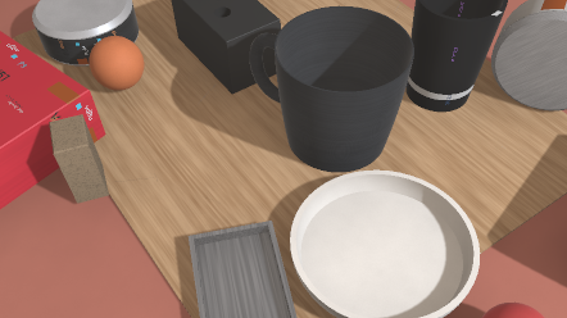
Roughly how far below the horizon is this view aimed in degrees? 48
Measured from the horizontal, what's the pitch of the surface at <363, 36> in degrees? 86
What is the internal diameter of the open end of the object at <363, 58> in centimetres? 8.9
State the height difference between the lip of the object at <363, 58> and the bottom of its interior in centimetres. 7.8
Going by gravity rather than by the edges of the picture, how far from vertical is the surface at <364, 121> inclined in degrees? 5
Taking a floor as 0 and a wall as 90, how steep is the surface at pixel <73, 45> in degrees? 89
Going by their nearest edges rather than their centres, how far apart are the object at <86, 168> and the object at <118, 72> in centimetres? 7.0
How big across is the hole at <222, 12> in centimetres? 1.4
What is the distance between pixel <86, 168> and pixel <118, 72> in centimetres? 10.3
